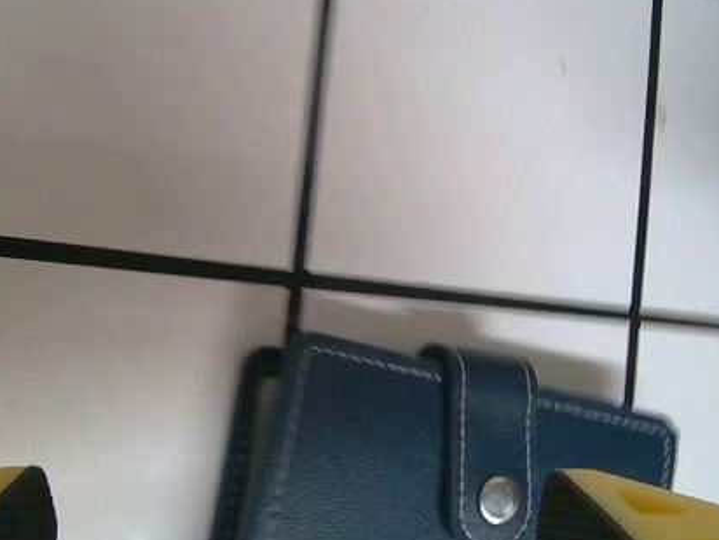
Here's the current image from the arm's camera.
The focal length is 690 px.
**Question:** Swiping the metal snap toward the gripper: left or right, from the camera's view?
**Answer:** Left

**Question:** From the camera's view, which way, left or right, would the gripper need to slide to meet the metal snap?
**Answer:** Right

